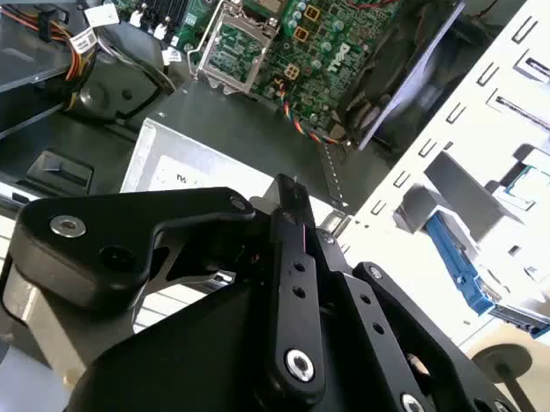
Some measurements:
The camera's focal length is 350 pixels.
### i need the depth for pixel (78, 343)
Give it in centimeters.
The camera is 6.1 cm from pixel (78, 343).

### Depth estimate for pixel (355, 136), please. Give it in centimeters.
Depth: 21.9 cm.

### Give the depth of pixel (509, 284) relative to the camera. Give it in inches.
Depth: 12.3 in.

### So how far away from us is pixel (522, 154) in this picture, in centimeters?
Somewhere near 36.4 cm.

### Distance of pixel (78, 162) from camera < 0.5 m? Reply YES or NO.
YES

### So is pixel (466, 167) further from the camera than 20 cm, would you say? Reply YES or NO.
YES

